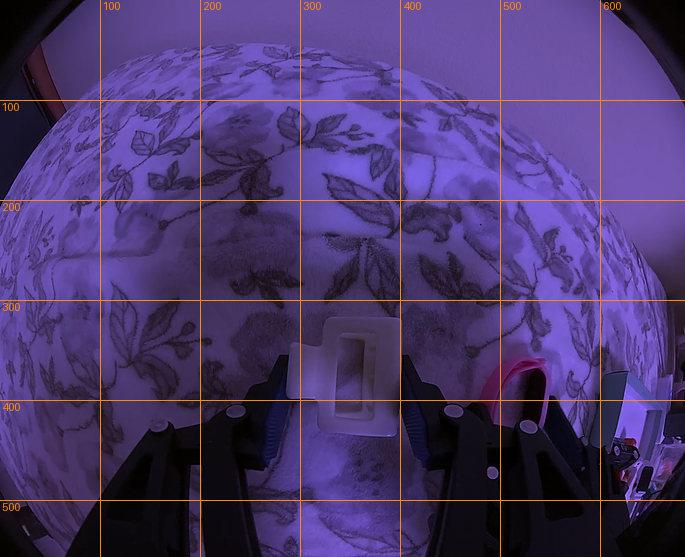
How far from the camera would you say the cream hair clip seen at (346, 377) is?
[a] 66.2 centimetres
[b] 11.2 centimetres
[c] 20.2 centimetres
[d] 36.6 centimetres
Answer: [b]
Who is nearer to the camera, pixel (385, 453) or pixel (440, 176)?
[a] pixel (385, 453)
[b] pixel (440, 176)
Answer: [a]
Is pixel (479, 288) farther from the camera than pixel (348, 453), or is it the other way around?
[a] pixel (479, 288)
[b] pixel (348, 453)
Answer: [a]
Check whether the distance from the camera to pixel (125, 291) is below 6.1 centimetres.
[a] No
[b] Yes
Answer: [a]
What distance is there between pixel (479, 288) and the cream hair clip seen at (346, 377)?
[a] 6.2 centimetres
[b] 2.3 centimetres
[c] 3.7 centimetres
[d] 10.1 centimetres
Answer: [d]
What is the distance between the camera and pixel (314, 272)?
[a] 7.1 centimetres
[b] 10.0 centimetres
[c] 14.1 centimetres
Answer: [c]
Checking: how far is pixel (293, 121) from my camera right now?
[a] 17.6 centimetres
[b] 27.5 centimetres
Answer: [a]
